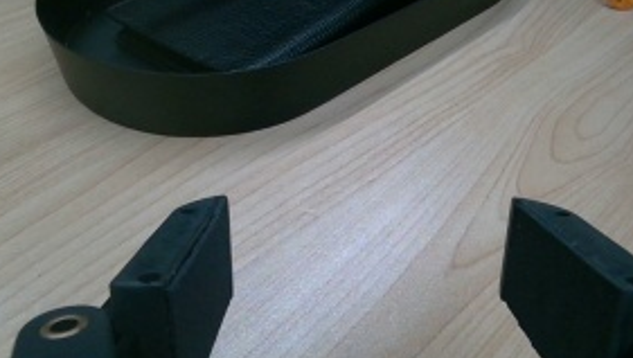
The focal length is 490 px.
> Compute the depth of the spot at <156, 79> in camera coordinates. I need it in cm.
About 18.8 cm.
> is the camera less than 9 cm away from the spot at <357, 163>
No.
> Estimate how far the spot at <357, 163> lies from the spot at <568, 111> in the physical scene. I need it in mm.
About 108 mm.
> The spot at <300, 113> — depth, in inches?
About 8.6 in.
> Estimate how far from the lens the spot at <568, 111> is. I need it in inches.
About 9.0 in.
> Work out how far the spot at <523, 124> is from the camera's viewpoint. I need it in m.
About 0.220 m.
